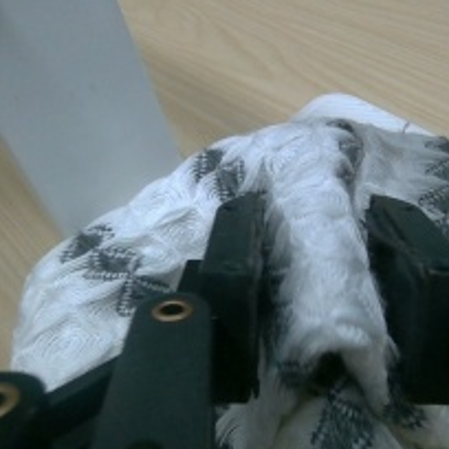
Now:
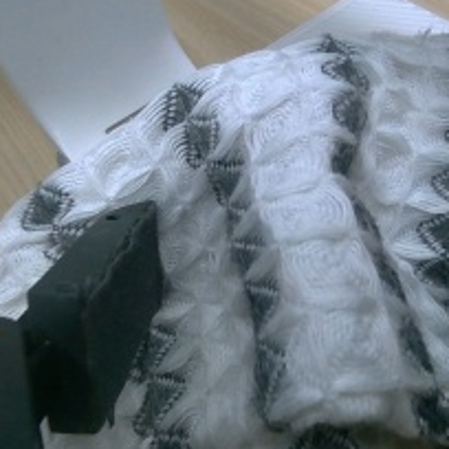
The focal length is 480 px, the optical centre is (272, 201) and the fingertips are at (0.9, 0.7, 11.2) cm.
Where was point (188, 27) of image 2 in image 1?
[170, 127]
